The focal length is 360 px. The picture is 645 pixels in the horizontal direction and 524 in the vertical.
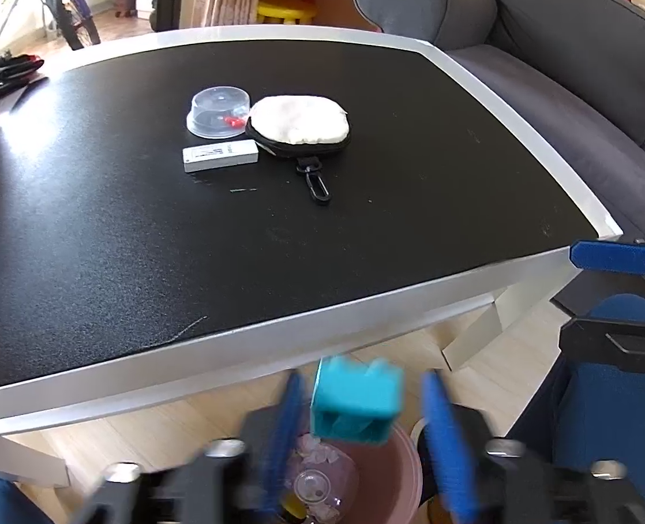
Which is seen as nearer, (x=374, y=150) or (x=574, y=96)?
(x=374, y=150)

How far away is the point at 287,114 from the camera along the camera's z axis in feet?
0.912

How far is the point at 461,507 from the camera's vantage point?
2.21 inches

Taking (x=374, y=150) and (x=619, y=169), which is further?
(x=619, y=169)

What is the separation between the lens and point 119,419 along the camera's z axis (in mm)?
508

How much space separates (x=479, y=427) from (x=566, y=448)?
260mm

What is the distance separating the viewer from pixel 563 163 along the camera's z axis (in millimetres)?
403

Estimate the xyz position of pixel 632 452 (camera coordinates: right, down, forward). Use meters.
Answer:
(0.232, 0.140, 0.161)

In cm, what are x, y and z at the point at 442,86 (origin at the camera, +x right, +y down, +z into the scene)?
(16.6, -25.9, 45.0)

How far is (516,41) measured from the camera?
0.866 m

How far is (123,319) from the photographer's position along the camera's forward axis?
0.171 metres

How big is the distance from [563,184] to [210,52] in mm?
487

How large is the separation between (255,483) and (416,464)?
37.2 centimetres

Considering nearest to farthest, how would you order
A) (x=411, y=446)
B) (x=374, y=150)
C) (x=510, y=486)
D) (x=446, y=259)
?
1. (x=510, y=486)
2. (x=446, y=259)
3. (x=374, y=150)
4. (x=411, y=446)

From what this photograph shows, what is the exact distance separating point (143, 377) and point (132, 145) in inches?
7.56

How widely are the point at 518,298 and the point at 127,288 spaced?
1.691ft

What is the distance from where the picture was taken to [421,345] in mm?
700

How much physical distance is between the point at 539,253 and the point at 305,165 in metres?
0.208

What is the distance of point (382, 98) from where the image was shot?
1.231 feet

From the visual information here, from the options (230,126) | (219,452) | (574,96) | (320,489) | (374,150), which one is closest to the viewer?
(219,452)

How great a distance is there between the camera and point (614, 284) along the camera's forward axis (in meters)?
0.669

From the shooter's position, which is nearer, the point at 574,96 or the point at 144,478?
the point at 144,478

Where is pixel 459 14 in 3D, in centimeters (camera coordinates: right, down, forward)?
(28.6, -57.7, 62.0)
